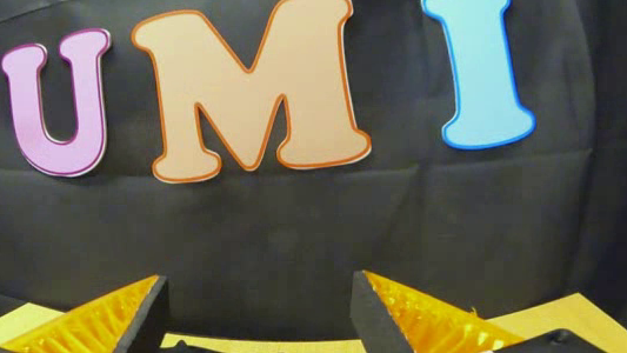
* **the point at (458, 80) depth (from camera):** 566mm
* **camera-to-point at (519, 107) distance:** 566mm
* **Euclidean the point at (291, 200)–the point at (519, 107):** 408mm
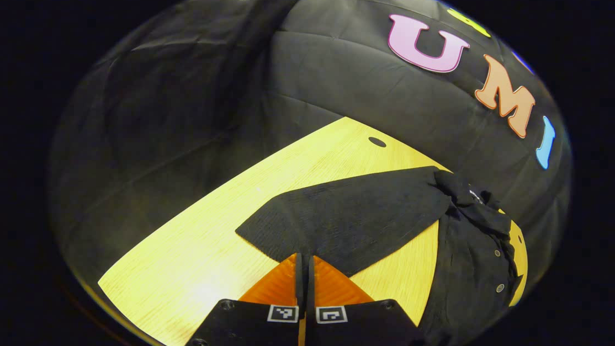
* **the point at (255, 84) depth (from camera):** 606mm
* **camera-to-sleeve located at (341, 221) distance:** 180mm
* **Euclidean the sleeve located at (341, 221)–the wooden table located at (203, 270):** 147mm
